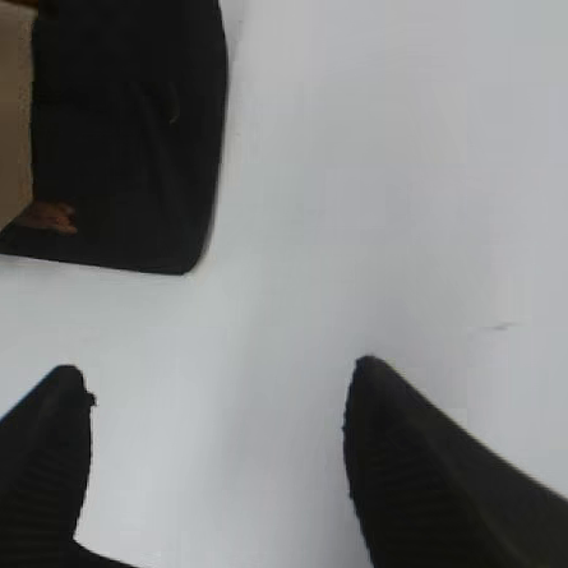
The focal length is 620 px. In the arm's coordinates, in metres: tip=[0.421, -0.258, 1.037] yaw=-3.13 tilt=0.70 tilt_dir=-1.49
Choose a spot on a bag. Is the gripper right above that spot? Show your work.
Bag: pixel (134, 142)
Spot straight below the gripper: (238, 445)
Gap right in the image ≈ -0.042 m
Gap up in the image ≈ 0.127 m
Image right, in the arm's axes = (cos(yaw), sin(yaw)) = (cos(-3.13), sin(-3.13)) = (-1.000, -0.012)
Image up, in the arm's axes = (-sin(yaw), cos(yaw)) = (0.012, -1.000)
Move = gap right · image right + gap up · image up = -0.042 · (-1.000, -0.012) + 0.127 · (0.012, -1.000) = (0.044, -0.126) m
New position = tip + move = (0.421, -0.258) + (0.044, -0.126) = (0.465, -0.384) m
Length of the move = √(0.044² + (-0.126)²) = 0.133 m
Lined up (within 0.02 m)? 0.133 ≥ 0.02, so no
